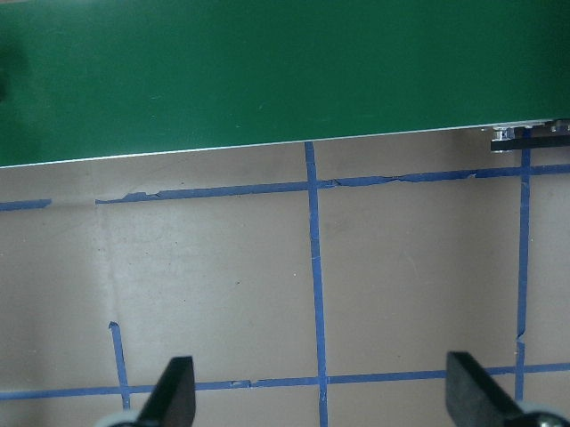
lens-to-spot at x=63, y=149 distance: 392 millimeters
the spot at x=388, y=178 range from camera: 463 millimeters
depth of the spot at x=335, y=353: 499 millimeters
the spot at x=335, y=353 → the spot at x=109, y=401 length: 288 millimeters
